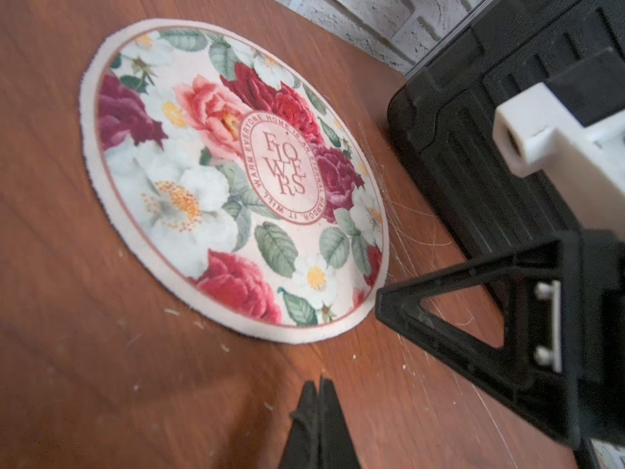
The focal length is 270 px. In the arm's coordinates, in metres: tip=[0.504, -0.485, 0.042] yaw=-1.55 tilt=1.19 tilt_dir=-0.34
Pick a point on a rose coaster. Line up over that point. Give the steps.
Rose coaster: pixel (235, 185)
Going straight down, the gripper lands at: (287, 391)
Error right in the image ≈ -0.037 m
Error up in the image ≈ 0.078 m
Image right, in the arm's axes = (cos(yaw), sin(yaw)) = (cos(-1.55), sin(-1.55)) = (0.021, -1.000)
Image up, in the arm's axes = (-sin(yaw), cos(yaw)) = (1.000, 0.021)
Move = error right · image right + error up · image up = -0.037 · (0.021, -1.000) + 0.078 · (1.000, 0.021) = (0.077, 0.039) m
Target = tip + move = (0.504, -0.485) + (0.077, 0.039) = (0.581, -0.446) m
Length of the move = √(0.077² + 0.039²) = 0.086 m
Lined up before the move (within 0.02 m)? 0.086 ≥ 0.02, so no
